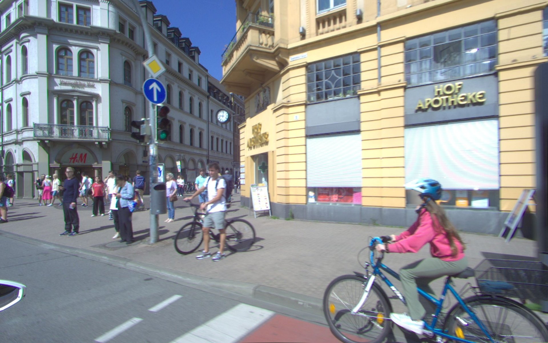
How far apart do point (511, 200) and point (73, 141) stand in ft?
87.2

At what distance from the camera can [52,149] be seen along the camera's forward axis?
21316 mm

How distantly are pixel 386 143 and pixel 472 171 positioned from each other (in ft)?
7.13

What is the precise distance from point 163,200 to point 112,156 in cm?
2021

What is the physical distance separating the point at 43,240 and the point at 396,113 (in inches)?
401

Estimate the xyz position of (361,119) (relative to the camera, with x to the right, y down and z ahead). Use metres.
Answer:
(2.63, -1.64, 8.44)

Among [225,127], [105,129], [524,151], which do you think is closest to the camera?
[524,151]

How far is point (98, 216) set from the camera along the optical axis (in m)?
11.2

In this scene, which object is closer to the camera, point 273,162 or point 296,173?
point 296,173

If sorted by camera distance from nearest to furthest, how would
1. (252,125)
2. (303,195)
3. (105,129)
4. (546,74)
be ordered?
1. (546,74)
2. (303,195)
3. (252,125)
4. (105,129)

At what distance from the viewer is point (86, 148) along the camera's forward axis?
73.2 ft

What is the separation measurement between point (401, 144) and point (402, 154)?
27 cm

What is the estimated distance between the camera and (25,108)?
22.3 metres

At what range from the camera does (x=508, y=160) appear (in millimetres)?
6607

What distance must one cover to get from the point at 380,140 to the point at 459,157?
199 centimetres

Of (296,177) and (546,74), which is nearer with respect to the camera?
(546,74)

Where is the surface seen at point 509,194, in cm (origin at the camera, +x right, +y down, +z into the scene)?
(553, 40, 660)

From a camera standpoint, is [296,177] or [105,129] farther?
[105,129]

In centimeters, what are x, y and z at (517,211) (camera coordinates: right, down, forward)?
(553, 76, 638)

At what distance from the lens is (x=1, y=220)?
1065 cm

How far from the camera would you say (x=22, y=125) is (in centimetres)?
2269

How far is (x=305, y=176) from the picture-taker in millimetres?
9420

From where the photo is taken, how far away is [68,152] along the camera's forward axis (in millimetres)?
22630
